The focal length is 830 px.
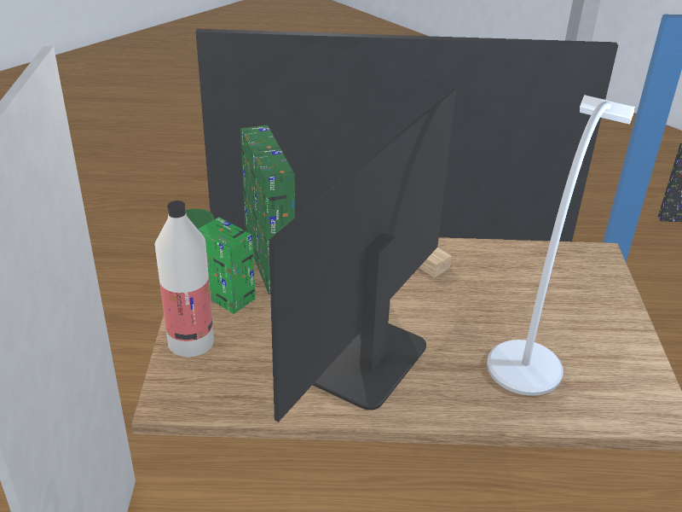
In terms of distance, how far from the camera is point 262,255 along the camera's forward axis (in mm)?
1706

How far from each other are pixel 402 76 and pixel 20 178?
94.9cm

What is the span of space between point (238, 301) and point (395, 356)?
337 millimetres

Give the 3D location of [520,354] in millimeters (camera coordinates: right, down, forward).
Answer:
(339, 186, 1559)

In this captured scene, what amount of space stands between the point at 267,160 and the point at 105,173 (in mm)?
2462

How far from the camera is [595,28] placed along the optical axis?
4.476 meters

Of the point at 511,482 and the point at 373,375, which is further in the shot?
the point at 511,482

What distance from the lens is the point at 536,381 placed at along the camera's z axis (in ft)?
4.932

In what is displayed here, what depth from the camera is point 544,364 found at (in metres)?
1.538

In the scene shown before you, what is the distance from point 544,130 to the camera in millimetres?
2104

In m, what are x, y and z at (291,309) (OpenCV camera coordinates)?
(-0.073, 0.078, 1.211)

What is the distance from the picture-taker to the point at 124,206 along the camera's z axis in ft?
11.915

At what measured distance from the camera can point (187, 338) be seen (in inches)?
60.14

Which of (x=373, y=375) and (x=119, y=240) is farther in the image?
(x=119, y=240)

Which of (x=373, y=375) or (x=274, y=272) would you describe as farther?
(x=373, y=375)

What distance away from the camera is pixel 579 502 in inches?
95.70

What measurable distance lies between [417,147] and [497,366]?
0.437 metres
